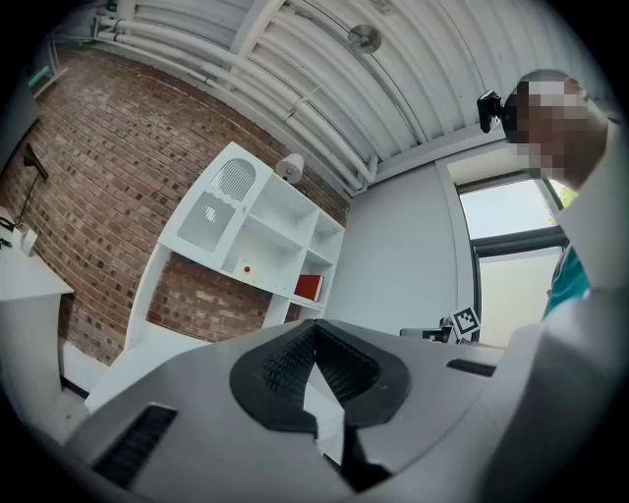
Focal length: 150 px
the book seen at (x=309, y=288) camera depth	997mm
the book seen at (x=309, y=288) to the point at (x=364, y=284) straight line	514mm
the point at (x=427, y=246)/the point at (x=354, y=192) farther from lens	the point at (x=354, y=192)
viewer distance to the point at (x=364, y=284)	1215mm
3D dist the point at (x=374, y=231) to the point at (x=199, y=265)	1459mm
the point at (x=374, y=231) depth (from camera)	1375mm
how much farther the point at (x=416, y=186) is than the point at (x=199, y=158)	395mm
